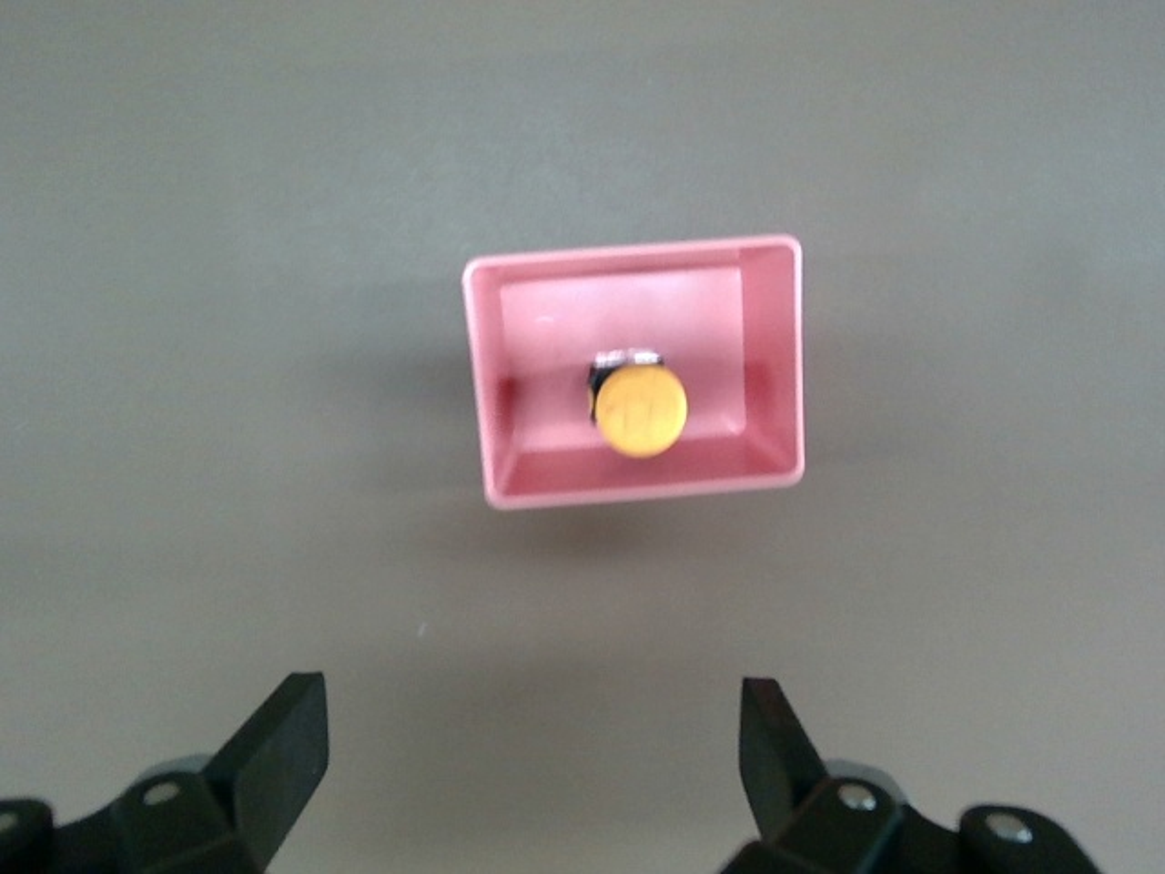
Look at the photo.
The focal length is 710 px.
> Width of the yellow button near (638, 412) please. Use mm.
39 millimeters.
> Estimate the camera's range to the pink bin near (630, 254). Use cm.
30.4 centimeters.
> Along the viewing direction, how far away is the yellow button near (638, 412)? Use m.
0.298 meters.
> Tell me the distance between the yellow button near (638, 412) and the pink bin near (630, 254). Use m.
0.069 meters.
